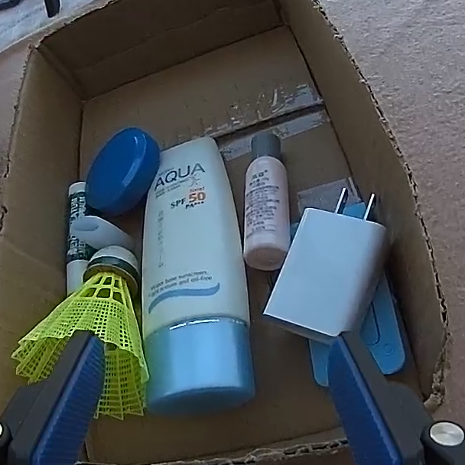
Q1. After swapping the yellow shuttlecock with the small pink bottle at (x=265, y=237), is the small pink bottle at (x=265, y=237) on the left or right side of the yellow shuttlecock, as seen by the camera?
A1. left

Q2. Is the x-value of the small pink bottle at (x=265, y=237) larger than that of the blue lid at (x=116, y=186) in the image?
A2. yes

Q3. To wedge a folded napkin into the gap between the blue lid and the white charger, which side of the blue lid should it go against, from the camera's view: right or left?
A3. right

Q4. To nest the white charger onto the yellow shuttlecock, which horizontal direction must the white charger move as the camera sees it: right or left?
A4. left

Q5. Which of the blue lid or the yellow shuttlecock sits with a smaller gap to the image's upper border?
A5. the blue lid

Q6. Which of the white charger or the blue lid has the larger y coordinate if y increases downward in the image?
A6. the white charger

